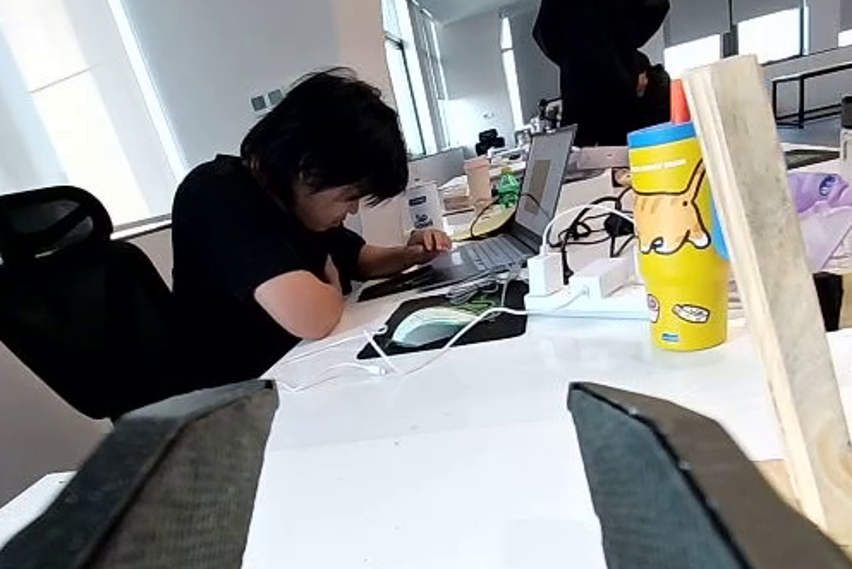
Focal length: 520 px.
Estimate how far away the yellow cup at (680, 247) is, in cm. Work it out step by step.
Actual size ≈ 21.1 cm
Opposite edges: (660, 126), (698, 349)
Size in pixels = √((698 − 660)² + (349 − 126)²) = 226 px
Depth = focal length × actual size ÷ size in pixels = 520 × 21.1 ÷ 226 = 48.5 cm
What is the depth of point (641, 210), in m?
0.490
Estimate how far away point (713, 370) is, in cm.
46.5
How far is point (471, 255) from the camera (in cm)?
115.0
